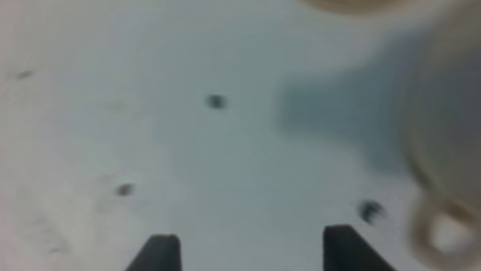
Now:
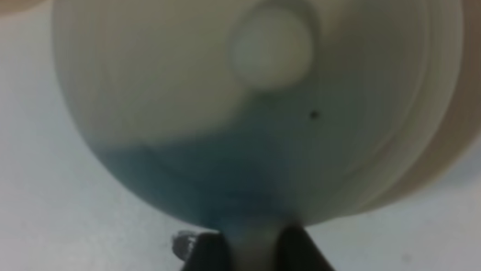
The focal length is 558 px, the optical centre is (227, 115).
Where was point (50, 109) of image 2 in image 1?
[318, 78]
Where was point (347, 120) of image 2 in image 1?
out of view
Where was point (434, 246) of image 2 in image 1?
out of view
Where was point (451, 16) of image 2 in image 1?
out of view
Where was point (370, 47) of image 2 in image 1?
out of view
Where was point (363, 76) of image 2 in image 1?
out of view
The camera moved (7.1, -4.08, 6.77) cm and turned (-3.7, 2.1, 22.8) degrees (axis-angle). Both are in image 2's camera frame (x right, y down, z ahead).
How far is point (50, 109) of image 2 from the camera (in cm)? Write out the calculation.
In image 1: (318, 78)
Lens distortion: small
Corrected for the turn = (318, 78) rotated by (3.7, -2.1, -22.8) degrees = (270, 14)
Shift in x = 270 - 50 = 220 px
Pixels from centre = 270 - 227 = 43 px
Depth = (focal length · move right - pixels from centre · move ahead) / shift = (558 · 7.1 - 43 · 6.77) / 220 = (3961.8 - 291.11) / 220 = 3670.69 / 220 = 16.7 cm
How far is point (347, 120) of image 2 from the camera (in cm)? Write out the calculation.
In image 1: out of view, so can't triangulate
Estimated depth ≈ 14.8 cm
